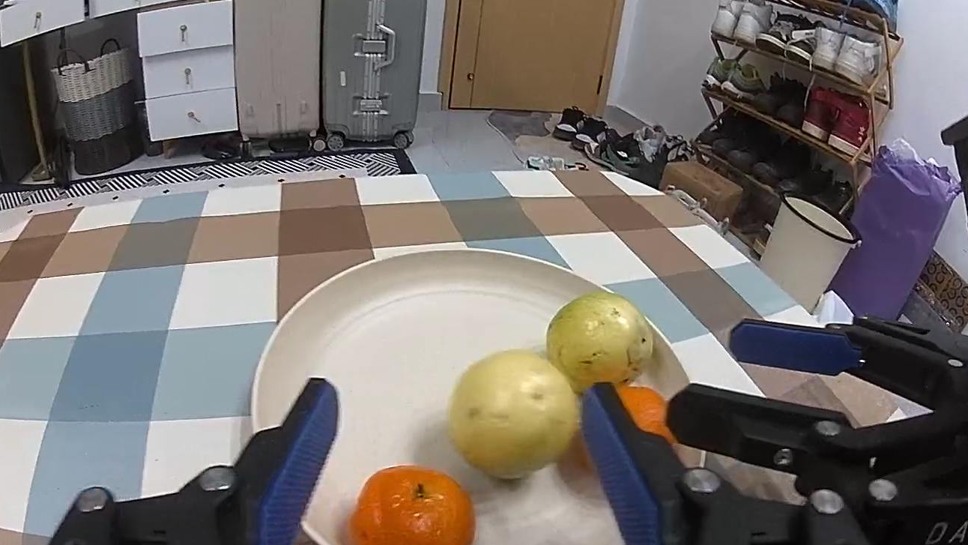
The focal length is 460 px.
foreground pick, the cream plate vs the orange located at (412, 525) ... The orange
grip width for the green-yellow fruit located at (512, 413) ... 0.054 meters
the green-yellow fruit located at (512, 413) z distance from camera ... 0.173 meters
